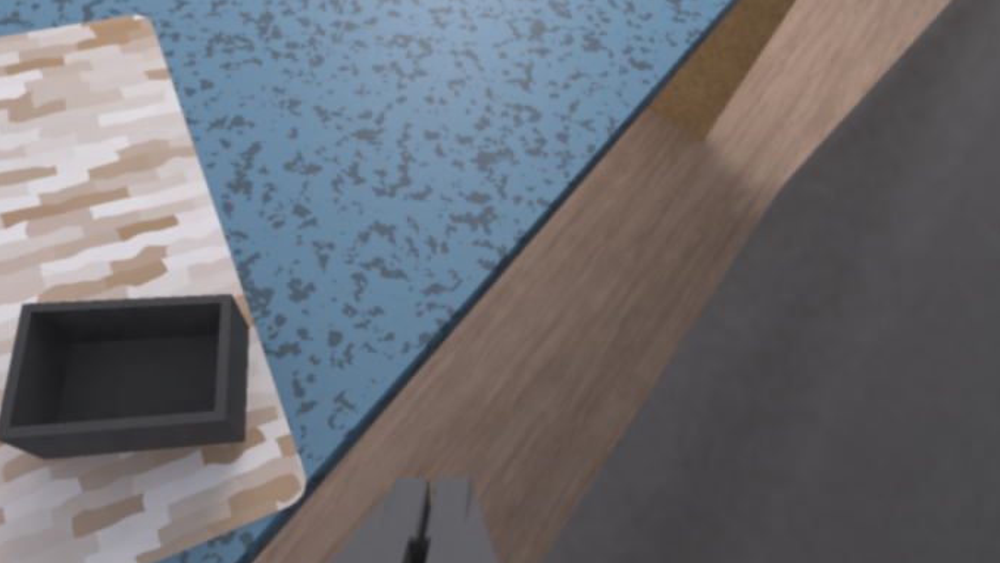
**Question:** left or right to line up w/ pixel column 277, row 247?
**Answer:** Left

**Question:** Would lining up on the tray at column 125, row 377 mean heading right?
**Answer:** No

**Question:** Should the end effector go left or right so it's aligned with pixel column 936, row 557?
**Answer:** Right

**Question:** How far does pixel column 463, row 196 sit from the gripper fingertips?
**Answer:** 14.7 inches

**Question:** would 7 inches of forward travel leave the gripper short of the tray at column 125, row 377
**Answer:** Yes

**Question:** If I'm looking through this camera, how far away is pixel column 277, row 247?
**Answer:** 16.4 inches

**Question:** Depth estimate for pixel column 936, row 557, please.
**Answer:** 10.4 inches

